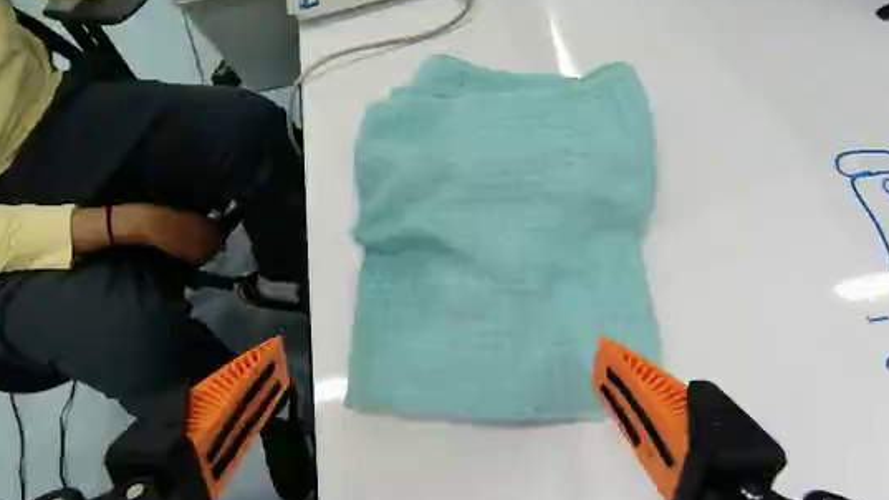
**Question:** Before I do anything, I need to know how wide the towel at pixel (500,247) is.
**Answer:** 0.163 meters wide.

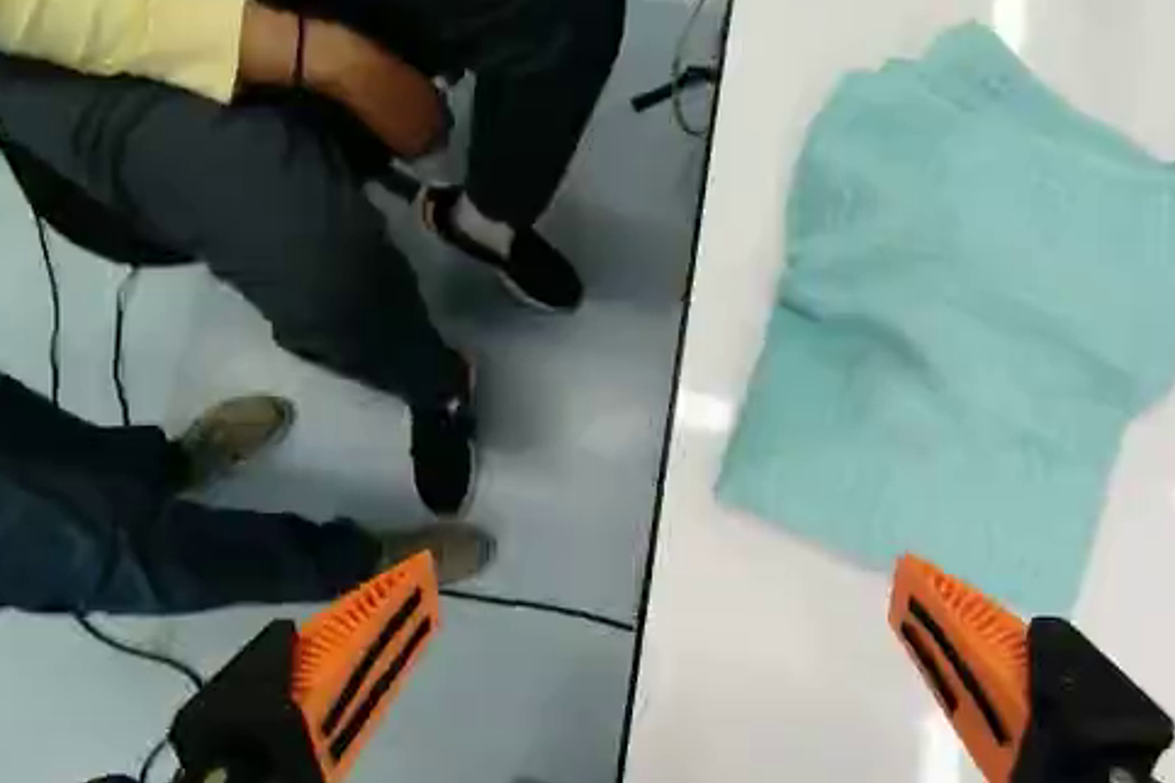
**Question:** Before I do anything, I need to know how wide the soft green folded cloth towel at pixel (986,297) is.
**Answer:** 0.174 meters wide.

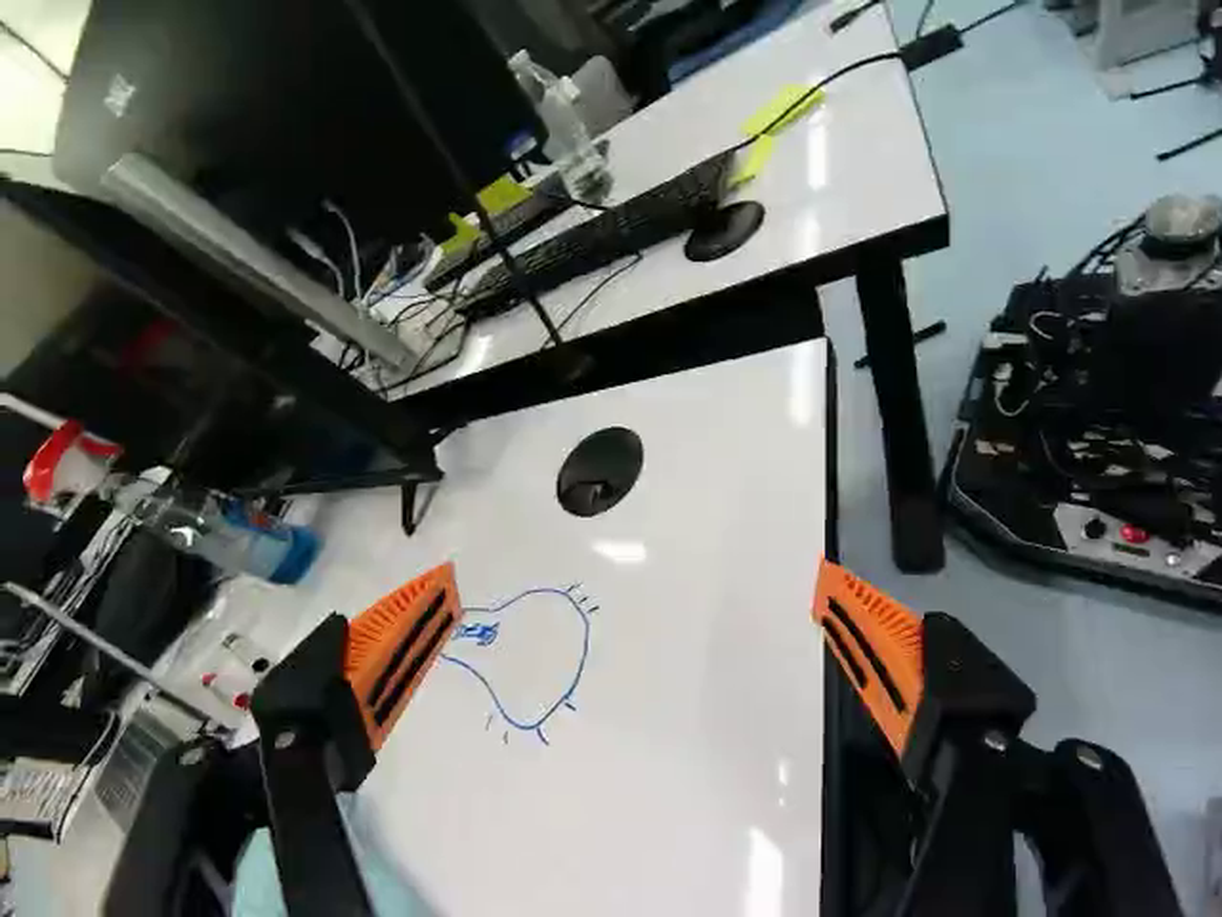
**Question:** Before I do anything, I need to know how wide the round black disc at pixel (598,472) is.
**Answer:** 0.089 meters wide.

